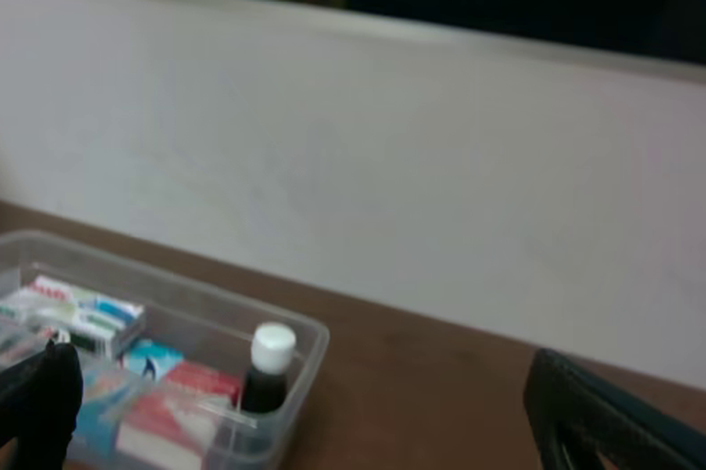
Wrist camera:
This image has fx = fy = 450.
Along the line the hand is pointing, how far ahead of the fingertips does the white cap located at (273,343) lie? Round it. Estimated 17cm.
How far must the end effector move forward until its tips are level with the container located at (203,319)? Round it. Around 25cm to go.
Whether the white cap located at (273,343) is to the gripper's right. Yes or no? no
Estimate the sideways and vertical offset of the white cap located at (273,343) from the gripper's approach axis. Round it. It's 2cm left and 13cm down.
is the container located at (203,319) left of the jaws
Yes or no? yes
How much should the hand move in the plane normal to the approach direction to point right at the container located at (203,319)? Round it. It's 9cm left and 18cm down in the gripper's frame.
